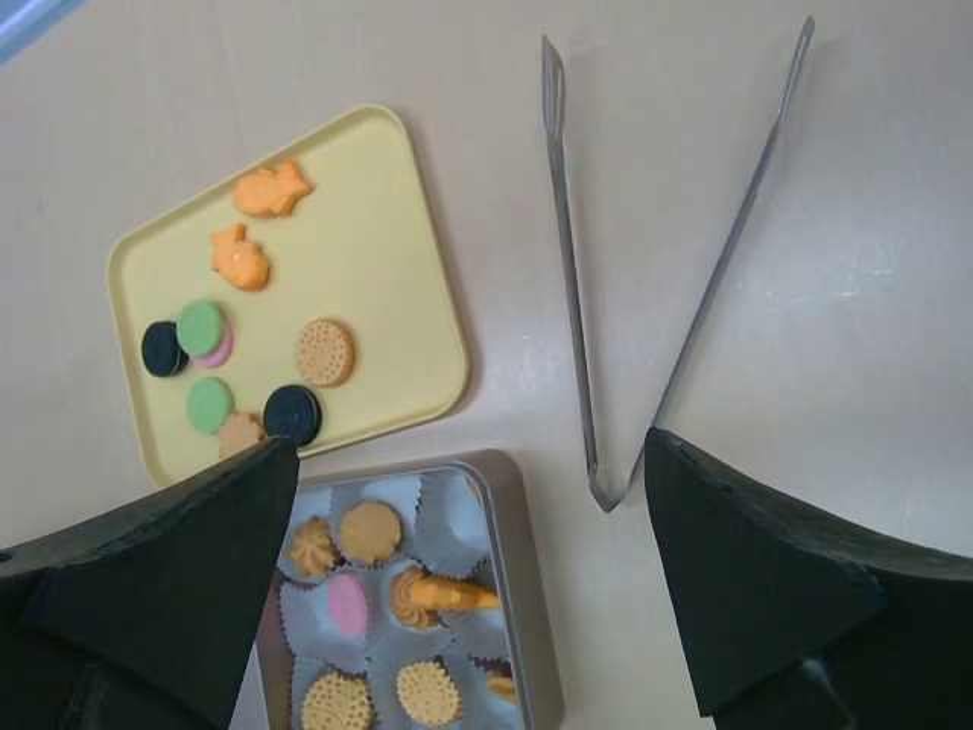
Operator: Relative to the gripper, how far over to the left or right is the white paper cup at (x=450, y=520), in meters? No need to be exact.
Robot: Left: 0.02 meters
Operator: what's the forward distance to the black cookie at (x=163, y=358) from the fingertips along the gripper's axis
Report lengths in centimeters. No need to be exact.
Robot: 23 centimeters
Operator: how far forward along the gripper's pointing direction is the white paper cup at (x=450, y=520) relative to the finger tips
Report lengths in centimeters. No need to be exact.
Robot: 9 centimeters
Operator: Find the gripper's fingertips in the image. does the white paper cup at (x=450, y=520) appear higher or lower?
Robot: Lower
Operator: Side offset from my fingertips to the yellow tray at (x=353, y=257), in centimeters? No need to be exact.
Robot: Left: 9 centimeters
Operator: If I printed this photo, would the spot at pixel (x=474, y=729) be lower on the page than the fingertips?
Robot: Yes
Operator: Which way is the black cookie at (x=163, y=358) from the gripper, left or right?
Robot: Left
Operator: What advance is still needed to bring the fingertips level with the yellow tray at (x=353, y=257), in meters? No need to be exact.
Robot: 0.25 meters
